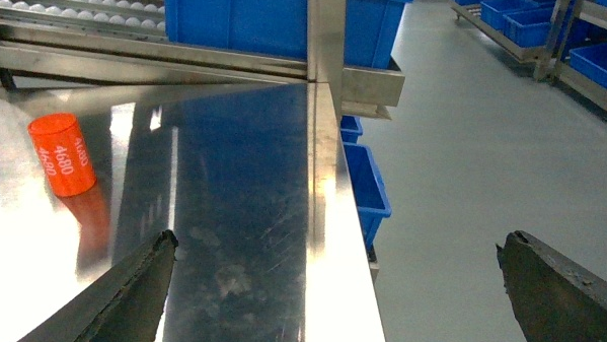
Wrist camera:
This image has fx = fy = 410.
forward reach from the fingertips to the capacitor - 292 mm
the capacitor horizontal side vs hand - left
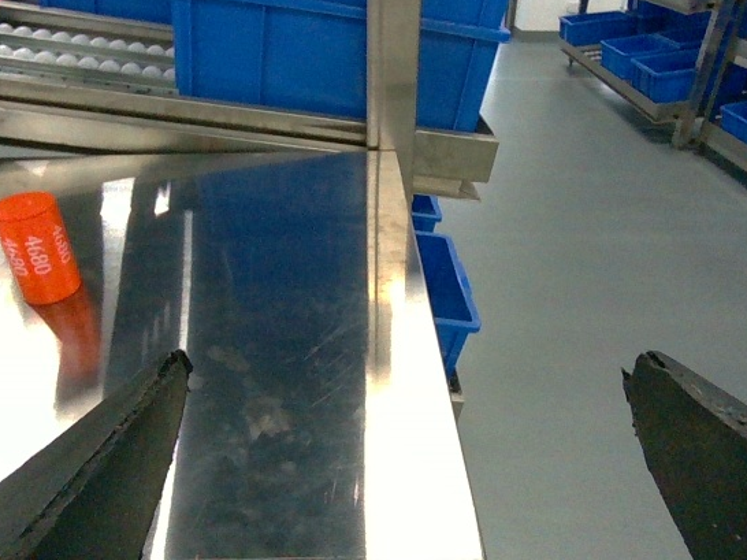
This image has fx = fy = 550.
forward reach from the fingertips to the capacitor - 292 mm
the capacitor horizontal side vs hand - left
